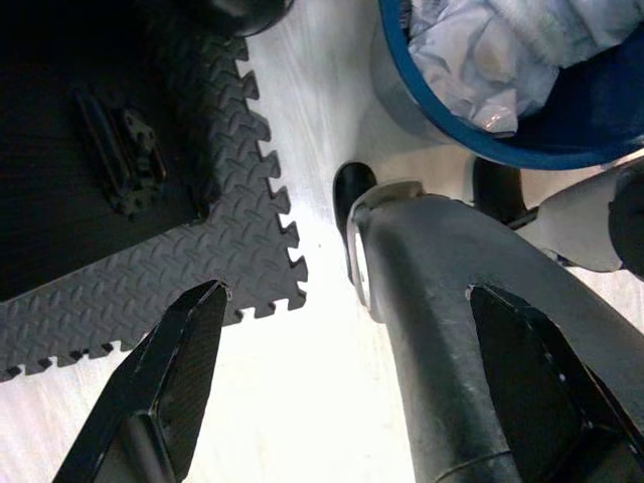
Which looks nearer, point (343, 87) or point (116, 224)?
point (116, 224)

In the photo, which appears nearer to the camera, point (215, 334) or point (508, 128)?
point (215, 334)

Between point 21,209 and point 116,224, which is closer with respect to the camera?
point 21,209

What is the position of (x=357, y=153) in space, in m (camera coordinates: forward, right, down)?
(0.576, 0.046, -0.122)

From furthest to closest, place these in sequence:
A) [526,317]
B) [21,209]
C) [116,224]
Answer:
[116,224], [21,209], [526,317]

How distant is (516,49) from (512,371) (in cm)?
42.5

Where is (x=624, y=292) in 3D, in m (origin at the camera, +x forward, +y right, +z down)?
(0.600, 0.440, 0.076)

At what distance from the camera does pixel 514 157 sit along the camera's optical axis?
1.089ft

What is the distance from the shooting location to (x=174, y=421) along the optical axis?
2.85 inches

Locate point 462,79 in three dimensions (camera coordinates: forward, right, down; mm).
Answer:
(424, 142, -166)

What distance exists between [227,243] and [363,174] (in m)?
0.209

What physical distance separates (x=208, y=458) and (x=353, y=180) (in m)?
0.511

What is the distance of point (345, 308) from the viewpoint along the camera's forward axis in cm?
61.5

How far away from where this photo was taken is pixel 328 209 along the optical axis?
582 mm

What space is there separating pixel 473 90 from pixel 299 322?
39.2cm

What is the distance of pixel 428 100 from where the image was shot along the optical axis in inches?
12.39

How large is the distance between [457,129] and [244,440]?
1.935 feet

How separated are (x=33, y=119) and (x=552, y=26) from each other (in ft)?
1.505

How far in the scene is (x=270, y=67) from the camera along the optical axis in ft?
1.773

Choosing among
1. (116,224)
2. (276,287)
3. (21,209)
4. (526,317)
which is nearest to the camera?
(526,317)

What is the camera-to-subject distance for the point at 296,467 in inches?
26.92

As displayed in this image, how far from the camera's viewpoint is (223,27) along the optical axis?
0.505 meters

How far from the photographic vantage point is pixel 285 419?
2.169ft
